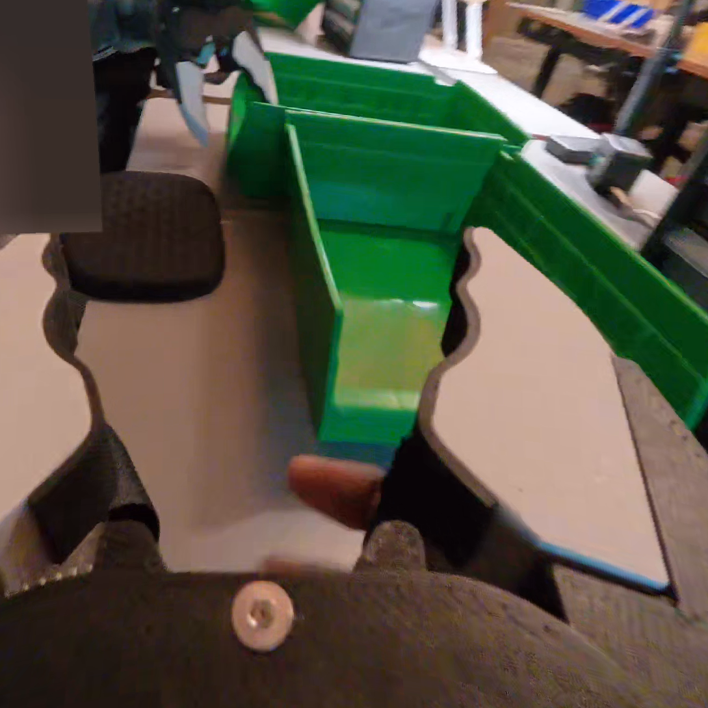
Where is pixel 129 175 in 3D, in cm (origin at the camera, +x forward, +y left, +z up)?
(44.7, 21.5, 17.2)

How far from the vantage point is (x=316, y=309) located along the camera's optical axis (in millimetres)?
300

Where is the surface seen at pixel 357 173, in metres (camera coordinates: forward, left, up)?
(0.483, -0.001, 0.177)

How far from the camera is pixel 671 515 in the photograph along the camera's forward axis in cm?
7.6

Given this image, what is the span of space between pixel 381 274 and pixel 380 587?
0.420m

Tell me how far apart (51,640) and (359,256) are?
0.447 metres

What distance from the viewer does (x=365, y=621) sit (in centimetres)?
5.6

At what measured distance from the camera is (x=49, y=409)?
0.234 feet

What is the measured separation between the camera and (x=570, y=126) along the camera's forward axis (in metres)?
0.951

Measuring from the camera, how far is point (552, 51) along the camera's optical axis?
296.2 centimetres

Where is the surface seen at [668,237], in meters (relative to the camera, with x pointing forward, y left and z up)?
(0.409, -0.217, 0.091)

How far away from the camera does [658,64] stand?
0.863 meters

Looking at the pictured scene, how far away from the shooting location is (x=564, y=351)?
0.095 metres

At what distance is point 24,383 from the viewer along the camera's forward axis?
0.073 meters
